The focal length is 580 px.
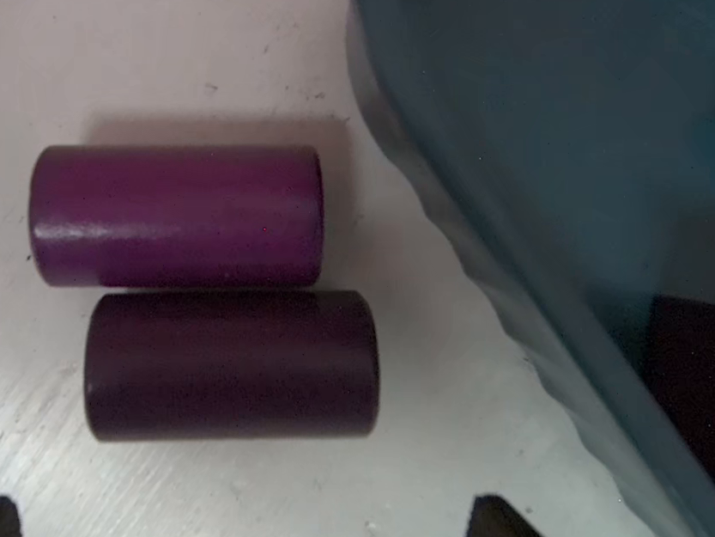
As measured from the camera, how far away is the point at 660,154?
16.0 centimetres

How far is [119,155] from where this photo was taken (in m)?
0.113

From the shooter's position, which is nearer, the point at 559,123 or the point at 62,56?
the point at 62,56

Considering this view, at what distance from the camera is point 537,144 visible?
15.3cm

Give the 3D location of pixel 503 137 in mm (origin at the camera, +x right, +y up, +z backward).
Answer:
(35, 31, -151)

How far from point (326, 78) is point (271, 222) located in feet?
0.150

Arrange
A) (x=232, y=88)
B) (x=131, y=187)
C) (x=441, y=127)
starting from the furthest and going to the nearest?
(x=232, y=88) > (x=131, y=187) > (x=441, y=127)

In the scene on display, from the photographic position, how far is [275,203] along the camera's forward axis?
0.116 metres

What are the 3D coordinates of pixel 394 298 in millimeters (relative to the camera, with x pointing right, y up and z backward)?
(8, -6, -150)

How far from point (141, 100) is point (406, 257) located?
7.6 centimetres

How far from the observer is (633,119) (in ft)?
0.517

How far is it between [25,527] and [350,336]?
0.305 ft

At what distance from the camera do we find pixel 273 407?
0.120 metres

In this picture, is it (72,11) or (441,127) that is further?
(72,11)

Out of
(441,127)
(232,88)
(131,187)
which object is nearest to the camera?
(441,127)

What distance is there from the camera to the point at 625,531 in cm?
16.6

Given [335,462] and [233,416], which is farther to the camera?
[335,462]

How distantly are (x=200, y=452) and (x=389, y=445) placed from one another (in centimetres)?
4.7

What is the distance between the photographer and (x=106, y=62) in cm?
13.1

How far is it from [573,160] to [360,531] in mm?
101

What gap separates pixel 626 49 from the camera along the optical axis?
0.513 feet

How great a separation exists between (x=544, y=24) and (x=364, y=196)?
6.0 cm

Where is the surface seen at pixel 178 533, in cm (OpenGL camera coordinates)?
(-4.5, -6.1, -14.3)
